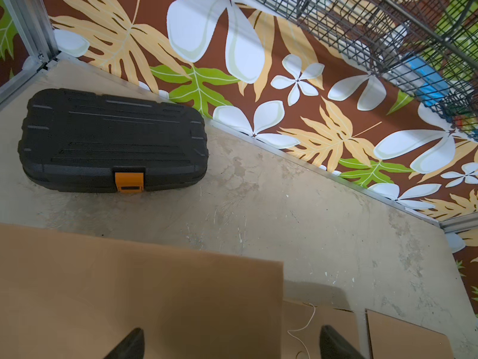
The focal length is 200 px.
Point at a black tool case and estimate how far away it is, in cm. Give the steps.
Location: (96, 144)
Endpoints: (107, 192), (120, 96)
Size in the image = sqrt((120 - 107)^2 + (192 - 96)^2) = 97 px
Physical size ≈ 13.8 cm
Depth = focal length * physical size / size in the image = 200 * 13.8 / 97 = 28.5 cm
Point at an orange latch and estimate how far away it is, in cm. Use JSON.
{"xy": [128, 181], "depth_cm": 28.5}
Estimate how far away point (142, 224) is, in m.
0.312
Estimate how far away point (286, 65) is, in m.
0.370
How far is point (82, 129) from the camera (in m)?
0.270
